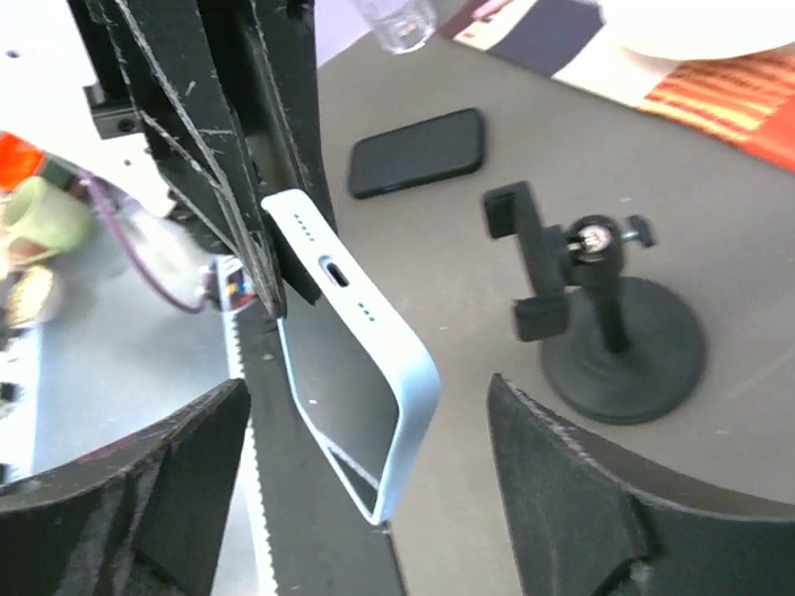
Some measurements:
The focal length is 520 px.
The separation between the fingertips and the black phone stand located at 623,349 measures 28.2 centimeters.
